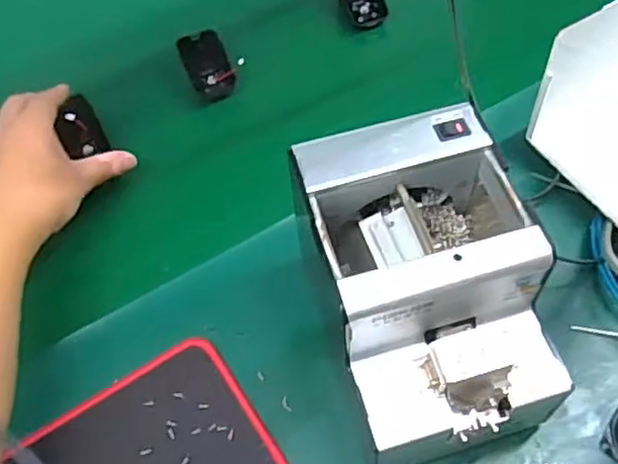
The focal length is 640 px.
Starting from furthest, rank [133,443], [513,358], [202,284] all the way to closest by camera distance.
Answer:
[202,284] > [133,443] > [513,358]

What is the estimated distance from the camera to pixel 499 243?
1.200ft

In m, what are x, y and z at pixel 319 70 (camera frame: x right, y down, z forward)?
(0.011, -0.169, 0.667)

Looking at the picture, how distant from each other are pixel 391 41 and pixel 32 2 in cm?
43.6

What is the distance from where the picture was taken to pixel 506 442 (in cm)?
45.0

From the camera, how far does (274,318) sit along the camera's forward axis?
1.653 ft

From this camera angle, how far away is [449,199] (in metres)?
0.451

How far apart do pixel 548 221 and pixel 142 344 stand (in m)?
0.348

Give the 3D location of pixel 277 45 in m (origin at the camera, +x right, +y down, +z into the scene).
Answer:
(-0.033, -0.197, 0.674)

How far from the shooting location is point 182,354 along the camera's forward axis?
495mm

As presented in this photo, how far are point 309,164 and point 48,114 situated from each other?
254 mm

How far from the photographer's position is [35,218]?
0.479m

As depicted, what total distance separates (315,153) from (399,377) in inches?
5.78

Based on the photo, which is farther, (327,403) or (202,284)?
(202,284)

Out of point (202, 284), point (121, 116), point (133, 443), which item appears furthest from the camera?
point (121, 116)

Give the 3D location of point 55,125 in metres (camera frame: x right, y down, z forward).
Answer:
(-0.207, -0.087, 0.530)

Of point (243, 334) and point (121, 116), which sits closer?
point (243, 334)

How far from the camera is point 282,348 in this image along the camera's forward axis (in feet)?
1.610

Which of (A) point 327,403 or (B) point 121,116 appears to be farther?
(B) point 121,116

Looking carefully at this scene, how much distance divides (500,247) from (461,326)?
68mm

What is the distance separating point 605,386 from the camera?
0.465 m

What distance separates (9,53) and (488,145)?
0.622 meters

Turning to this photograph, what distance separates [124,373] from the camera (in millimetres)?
488
